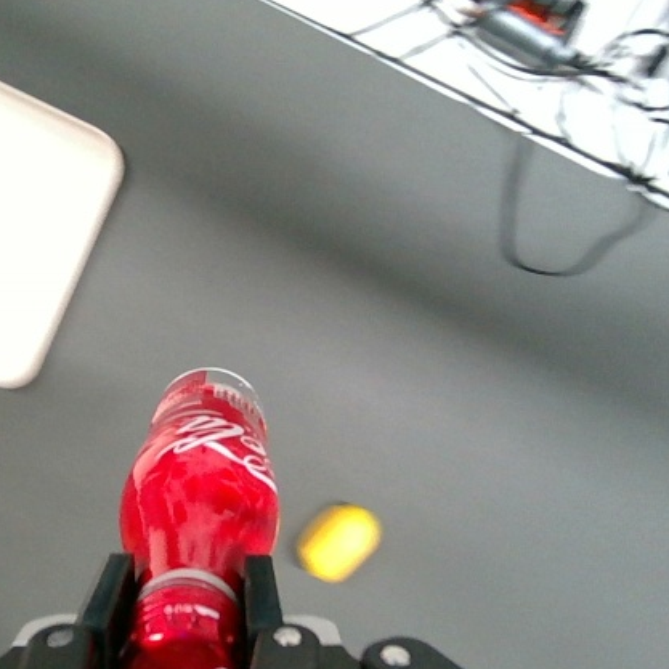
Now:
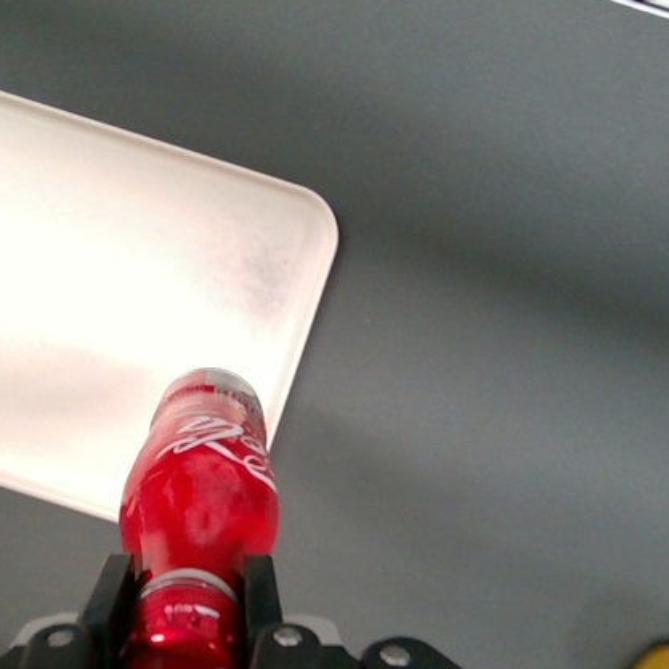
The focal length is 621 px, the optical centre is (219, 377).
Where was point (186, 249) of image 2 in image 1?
[14, 167]
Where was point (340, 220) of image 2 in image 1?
[127, 161]
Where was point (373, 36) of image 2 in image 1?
[161, 36]
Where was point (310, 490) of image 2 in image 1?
[87, 358]
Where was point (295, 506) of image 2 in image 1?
[75, 369]
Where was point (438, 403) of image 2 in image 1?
[186, 304]
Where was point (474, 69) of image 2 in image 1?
[229, 69]
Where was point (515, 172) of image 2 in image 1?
[253, 144]
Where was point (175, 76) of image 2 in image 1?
[20, 43]
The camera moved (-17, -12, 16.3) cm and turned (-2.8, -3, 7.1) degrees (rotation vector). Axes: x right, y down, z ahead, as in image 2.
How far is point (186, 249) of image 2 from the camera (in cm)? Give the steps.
Same point in image 1: (14, 167)
Lens distortion: small
With the camera's turn undone = (14, 167) rotated by (2.8, 3, -7.1) degrees = (20, 162)
Parallax in x = 20 - 186 = -166 px
Pixels from centre = 20 - 219 = -199 px
Depth = (focal length · move right - pixels from centre · move ahead) / parallax = (621 · (-17) - (-199) · 16.3) / (-166) = (-10557 - (-3243.7)) / (-166) = -7313.3 / (-166) = 44.1 cm
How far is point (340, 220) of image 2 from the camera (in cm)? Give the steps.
Same point in image 1: (127, 161)
Lens distortion: small
With the camera's turn undone = (127, 161) rotated by (2.8, 3, -7.1) degrees = (131, 139)
Parallax in x = 131 - 340 = -209 px
Pixels from centre = 131 - 219 = -88 px
Depth = (focal length · move right - pixels from centre · move ahead) / parallax = (621 · (-17) - (-88) · 16.3) / (-209) = (-10557 - (-1434.4)) / (-209) = -9122.6 / (-209) = 43.6 cm
